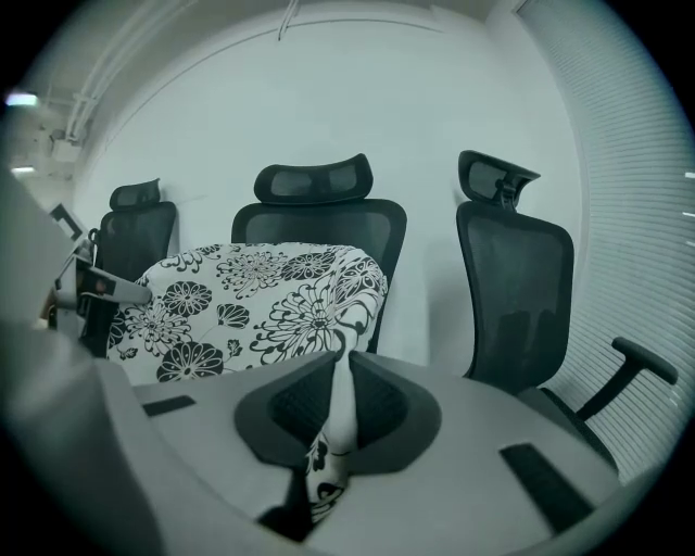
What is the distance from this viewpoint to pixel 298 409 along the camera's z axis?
0.204 ft

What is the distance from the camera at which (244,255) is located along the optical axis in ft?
0.642

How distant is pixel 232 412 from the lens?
4.1cm

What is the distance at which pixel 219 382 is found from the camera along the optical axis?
55mm

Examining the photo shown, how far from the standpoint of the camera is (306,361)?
3.44 inches
